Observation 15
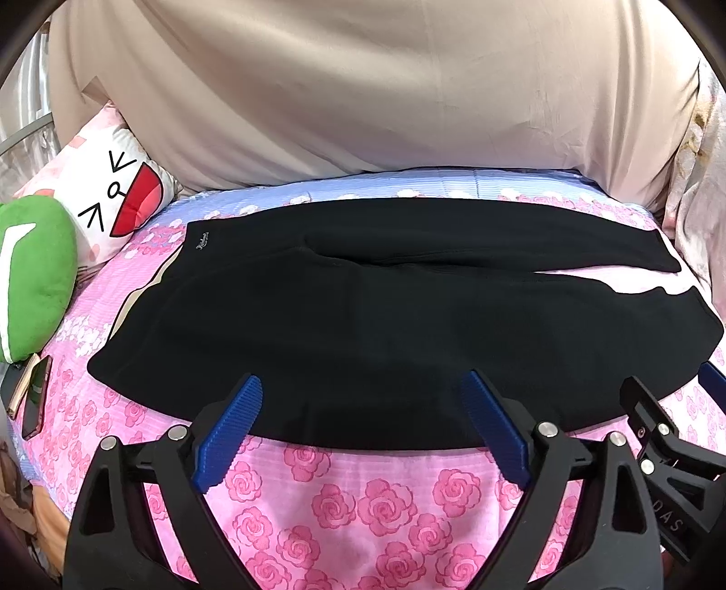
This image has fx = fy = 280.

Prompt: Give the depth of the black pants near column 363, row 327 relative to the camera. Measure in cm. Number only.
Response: 24.5

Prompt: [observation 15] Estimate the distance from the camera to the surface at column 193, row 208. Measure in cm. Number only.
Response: 53.3

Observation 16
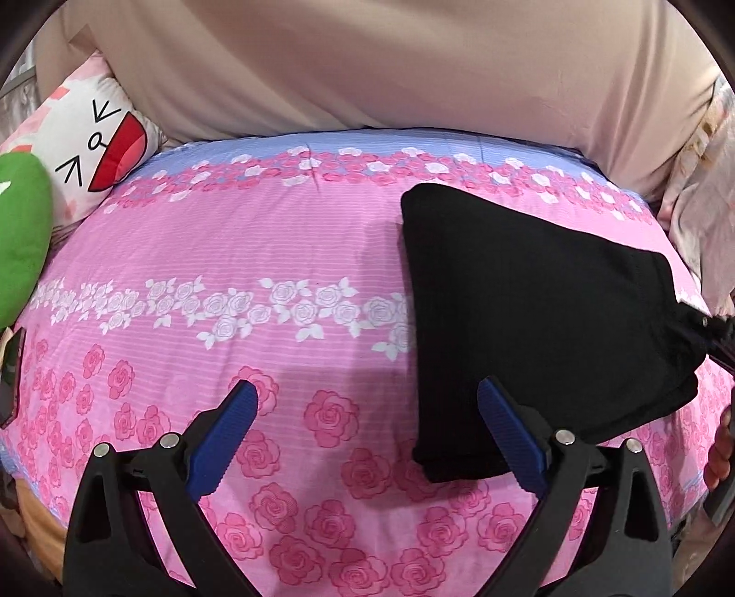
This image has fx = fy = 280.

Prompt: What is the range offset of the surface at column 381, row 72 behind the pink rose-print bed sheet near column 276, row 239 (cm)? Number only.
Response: 5.5

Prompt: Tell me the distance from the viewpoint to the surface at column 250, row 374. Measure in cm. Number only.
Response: 18.3

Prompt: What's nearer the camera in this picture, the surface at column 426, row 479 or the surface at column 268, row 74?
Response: surface at column 426, row 479

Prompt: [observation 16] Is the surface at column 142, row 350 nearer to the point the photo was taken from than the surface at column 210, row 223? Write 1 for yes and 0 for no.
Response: 1

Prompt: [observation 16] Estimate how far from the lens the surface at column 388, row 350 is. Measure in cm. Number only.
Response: 19.7

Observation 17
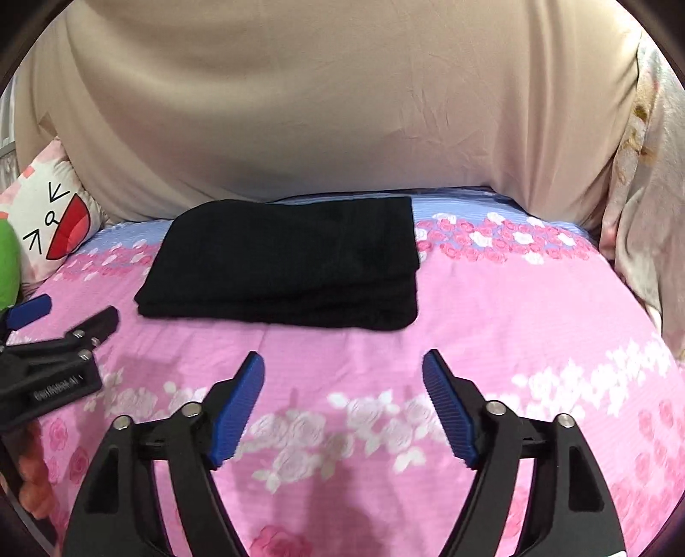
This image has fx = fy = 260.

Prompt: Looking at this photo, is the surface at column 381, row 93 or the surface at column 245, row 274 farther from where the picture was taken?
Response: surface at column 381, row 93

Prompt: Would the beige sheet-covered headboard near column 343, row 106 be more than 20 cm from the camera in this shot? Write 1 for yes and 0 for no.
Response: 1

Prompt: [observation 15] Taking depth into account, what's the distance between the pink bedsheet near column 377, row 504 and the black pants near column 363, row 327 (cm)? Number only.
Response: 14.8

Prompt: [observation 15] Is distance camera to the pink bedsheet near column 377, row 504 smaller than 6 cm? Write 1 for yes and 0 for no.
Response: 0

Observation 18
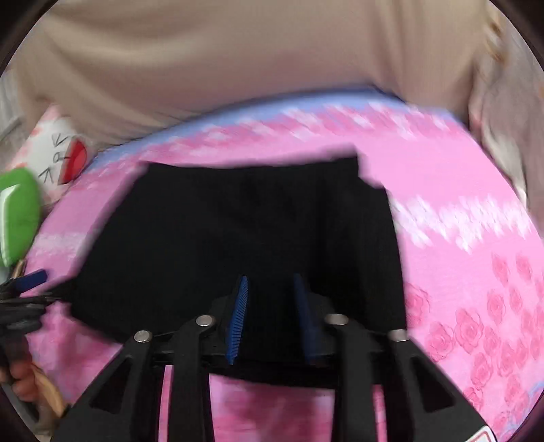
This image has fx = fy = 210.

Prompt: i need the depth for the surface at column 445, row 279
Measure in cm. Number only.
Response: 13.3

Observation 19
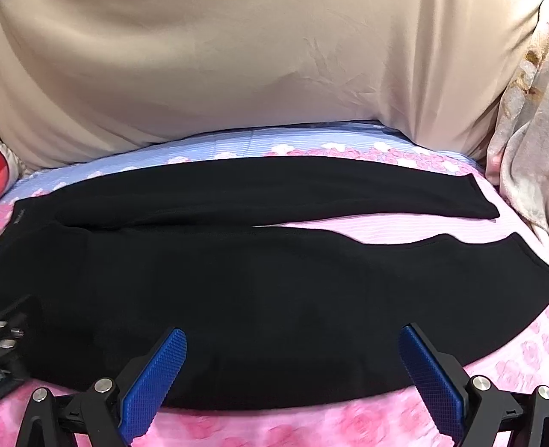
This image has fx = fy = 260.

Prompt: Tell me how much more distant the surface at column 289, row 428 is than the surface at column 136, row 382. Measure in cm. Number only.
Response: 6.2

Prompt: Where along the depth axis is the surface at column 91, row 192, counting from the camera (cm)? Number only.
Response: 35.5

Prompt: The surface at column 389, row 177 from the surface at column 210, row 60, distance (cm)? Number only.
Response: 33.1

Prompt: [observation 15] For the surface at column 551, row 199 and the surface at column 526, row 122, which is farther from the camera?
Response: surface at column 551, row 199

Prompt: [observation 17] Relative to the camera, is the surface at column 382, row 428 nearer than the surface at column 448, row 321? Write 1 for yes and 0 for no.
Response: 1

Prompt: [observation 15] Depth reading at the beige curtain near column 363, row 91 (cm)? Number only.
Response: 33.5

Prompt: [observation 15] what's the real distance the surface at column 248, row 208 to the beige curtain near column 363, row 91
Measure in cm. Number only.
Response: 29.7

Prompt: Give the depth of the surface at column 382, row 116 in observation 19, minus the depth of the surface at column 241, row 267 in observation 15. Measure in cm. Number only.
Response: 18.4

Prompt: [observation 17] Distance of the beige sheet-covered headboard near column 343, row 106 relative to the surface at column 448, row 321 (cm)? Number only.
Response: 27.3

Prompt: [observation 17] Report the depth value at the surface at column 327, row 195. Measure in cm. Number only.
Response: 43.0

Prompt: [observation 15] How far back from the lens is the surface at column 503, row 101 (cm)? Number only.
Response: 31.9

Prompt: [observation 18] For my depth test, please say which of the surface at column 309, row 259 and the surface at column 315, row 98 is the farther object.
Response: surface at column 315, row 98

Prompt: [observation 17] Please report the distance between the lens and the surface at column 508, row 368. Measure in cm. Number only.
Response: 16.8

